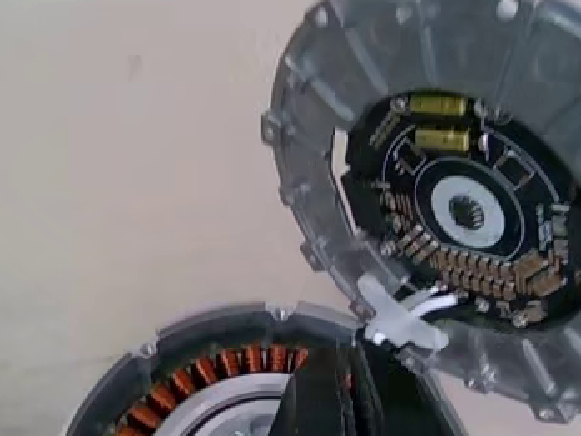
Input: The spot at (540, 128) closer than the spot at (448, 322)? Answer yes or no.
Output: Yes
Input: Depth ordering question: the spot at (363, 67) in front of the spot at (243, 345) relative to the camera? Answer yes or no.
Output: Yes
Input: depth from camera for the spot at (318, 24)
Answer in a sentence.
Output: The camera depth at the spot at (318, 24) is 10.1 centimetres.
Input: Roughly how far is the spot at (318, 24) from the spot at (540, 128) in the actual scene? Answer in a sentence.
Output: The spot at (540, 128) lies at a distance from the spot at (318, 24) of about 3.7 centimetres.
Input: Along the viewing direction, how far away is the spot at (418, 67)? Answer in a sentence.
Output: The picture puts the spot at (418, 67) at a depth of 9.4 centimetres.
